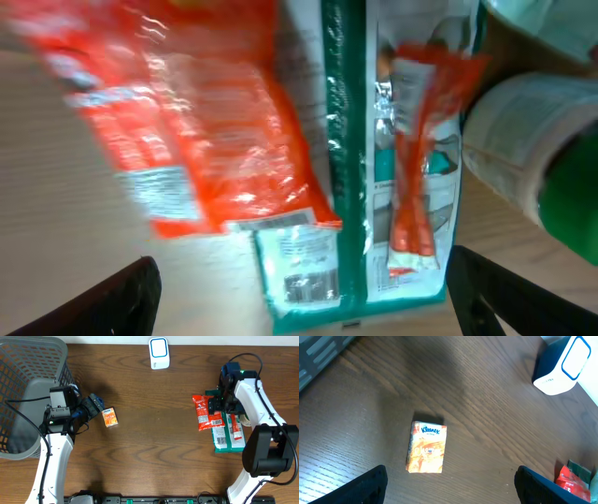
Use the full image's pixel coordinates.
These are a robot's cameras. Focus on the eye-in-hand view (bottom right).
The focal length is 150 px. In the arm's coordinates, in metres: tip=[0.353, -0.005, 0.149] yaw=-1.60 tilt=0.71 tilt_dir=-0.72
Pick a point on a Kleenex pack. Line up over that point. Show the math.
Kleenex pack: at (427, 448)
Going straight down, the gripper lands at: (398, 447)
Gap right in the image ≈ 0.035 m
Gap up in the image ≈ 0.001 m
Image right, in the arm's axes = (cos(yaw), sin(yaw)) = (cos(-1.60), sin(-1.60)) = (-0.029, -1.000)
Image up, in the arm's axes = (-sin(yaw), cos(yaw)) = (1.000, -0.029)
Move = gap right * image right + gap up * image up = 0.035 * (-0.029, -1.000) + 0.001 * (1.000, -0.029) = (0.000, -0.035) m
Target = tip + move = (0.353, -0.005) + (0.000, -0.035) = (0.353, -0.040) m
Distance to move = sqrt(0.000^2 + (-0.035)^2) = 0.035 m
Lined up already (within 0.02 m)? 0.035 >= 0.02, so no
